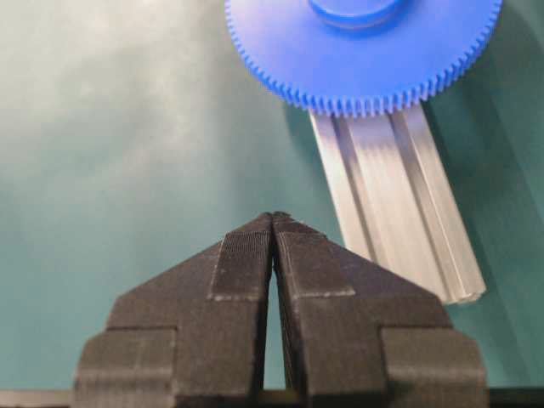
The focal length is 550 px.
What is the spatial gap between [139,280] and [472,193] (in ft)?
0.642

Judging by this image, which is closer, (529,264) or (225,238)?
(225,238)

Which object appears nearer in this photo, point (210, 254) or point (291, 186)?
point (210, 254)

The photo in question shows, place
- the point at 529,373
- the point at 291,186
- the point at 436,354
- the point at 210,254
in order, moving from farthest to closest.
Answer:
the point at 291,186 > the point at 529,373 > the point at 210,254 > the point at 436,354

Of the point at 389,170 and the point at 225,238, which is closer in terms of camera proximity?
the point at 225,238

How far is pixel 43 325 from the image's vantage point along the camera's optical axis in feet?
1.089

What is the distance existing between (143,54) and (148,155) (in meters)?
0.078

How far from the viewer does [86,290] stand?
33.3 centimetres

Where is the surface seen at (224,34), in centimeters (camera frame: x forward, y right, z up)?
(37.4, -3.0, 12.0)

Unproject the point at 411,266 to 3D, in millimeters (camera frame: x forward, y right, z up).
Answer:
(274, 71, -27)

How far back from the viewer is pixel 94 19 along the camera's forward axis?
40.3 centimetres

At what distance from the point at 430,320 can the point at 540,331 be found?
0.724ft

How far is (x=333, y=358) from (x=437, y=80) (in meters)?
0.212

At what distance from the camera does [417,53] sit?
0.268 metres

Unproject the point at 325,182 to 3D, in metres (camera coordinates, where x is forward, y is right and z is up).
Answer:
(0.322, 0.033, 0.018)

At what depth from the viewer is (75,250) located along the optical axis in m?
0.344

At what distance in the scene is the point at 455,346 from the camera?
7.9 centimetres

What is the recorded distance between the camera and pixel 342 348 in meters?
0.080

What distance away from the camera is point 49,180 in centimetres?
36.6

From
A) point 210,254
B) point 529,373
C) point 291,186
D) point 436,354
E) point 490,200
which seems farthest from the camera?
point 291,186

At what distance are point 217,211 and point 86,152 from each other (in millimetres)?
104

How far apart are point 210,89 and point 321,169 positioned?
0.096 meters

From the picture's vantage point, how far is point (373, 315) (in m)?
0.087
